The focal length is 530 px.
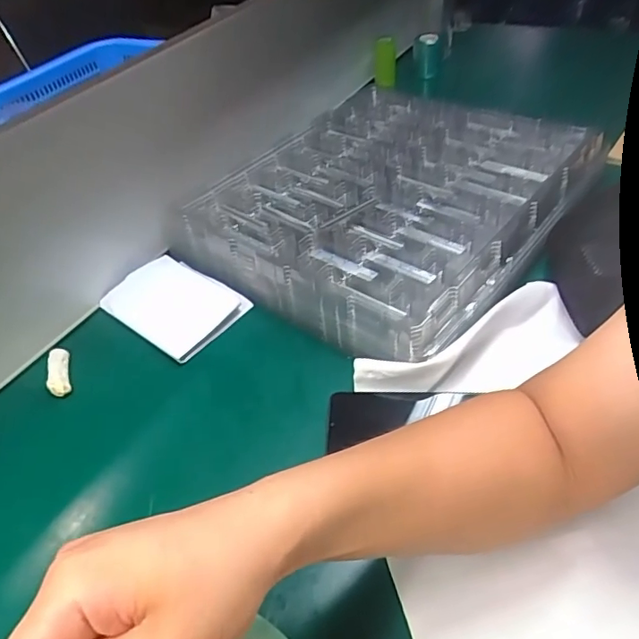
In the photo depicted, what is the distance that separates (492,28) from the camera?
1.170 metres

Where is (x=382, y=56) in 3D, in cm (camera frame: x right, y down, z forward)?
(11.7, -48.7, 97.8)

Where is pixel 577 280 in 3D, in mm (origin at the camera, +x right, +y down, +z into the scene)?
(257, -39, 525)

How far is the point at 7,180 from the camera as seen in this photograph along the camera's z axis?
0.516 metres

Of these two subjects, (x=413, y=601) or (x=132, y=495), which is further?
(x=132, y=495)

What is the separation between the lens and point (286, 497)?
0.829 feet

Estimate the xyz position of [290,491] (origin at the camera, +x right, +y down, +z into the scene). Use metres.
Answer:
(-0.014, 0.084, 0.256)

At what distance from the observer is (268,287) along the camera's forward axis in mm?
589

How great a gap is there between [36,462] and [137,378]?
0.117 m

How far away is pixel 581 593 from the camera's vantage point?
35.9 cm

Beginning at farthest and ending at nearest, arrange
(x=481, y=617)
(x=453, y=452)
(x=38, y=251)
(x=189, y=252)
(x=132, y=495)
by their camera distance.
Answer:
(x=189, y=252)
(x=38, y=251)
(x=132, y=495)
(x=481, y=617)
(x=453, y=452)

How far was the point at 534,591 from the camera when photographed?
1.202 ft

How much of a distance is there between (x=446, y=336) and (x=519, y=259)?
13.7 cm

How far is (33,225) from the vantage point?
56.2cm

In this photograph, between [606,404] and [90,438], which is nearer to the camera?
[606,404]

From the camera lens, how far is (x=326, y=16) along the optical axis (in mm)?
831

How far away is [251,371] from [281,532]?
299mm

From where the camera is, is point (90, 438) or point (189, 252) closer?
point (90, 438)

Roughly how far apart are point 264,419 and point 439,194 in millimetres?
347

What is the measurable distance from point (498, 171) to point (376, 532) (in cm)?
51.6

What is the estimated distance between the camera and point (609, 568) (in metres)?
0.367

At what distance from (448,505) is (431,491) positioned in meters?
0.015

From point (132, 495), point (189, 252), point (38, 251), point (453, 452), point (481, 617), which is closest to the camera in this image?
point (453, 452)
